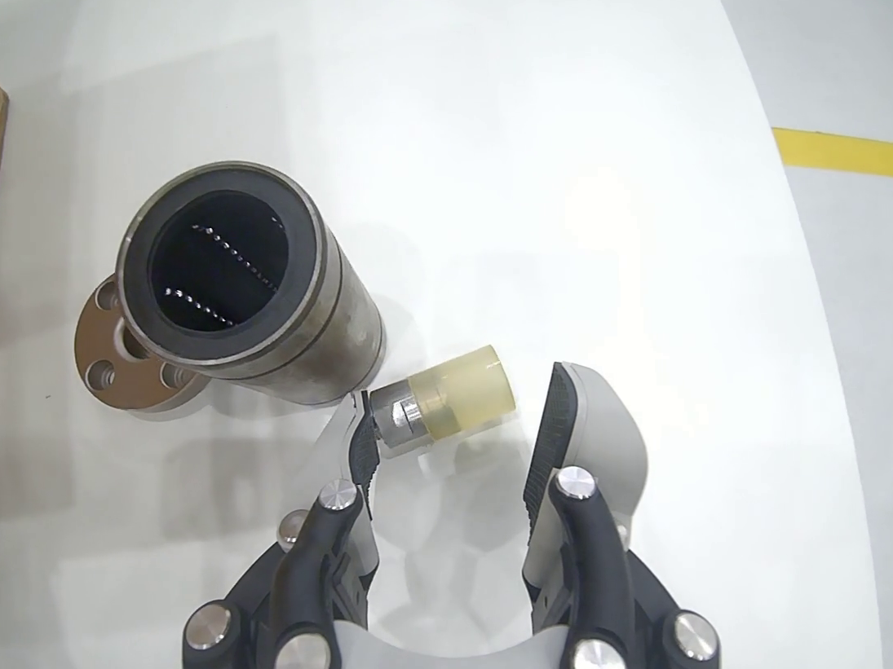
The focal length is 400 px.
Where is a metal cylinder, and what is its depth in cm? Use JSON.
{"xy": [234, 278], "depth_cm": 12.3}
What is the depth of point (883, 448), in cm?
73.3
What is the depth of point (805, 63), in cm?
90.1
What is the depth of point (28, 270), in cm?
17.6
